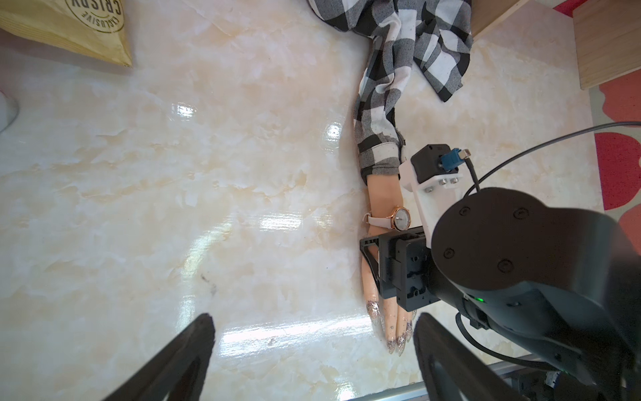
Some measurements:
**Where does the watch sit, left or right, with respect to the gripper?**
Right

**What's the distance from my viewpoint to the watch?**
27.2cm

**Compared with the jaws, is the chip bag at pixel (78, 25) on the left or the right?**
Left

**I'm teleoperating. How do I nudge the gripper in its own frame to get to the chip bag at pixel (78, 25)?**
Left: 23.2cm, up: 12.9cm, forward: 20.1cm

